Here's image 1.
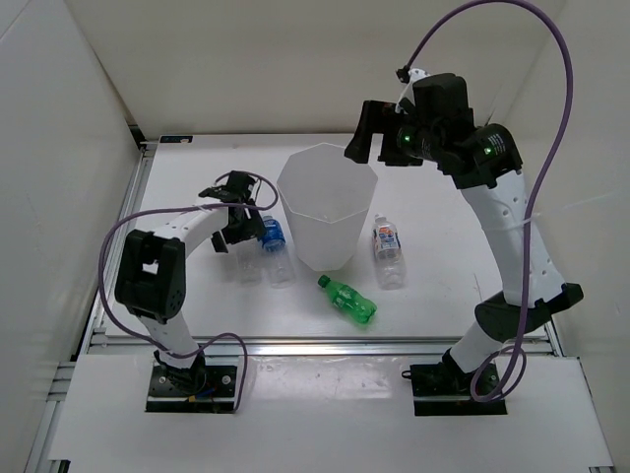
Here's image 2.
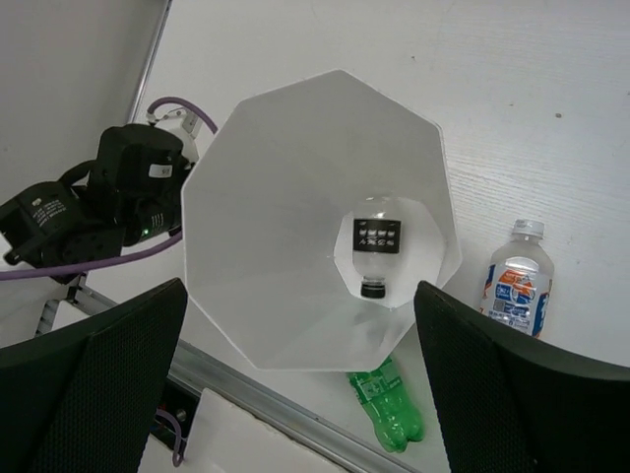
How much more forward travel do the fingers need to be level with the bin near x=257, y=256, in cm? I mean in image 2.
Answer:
15.3
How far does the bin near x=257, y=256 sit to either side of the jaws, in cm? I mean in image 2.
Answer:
left: 5.3
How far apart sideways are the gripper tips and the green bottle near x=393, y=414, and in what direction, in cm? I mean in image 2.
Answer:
right: 10.2
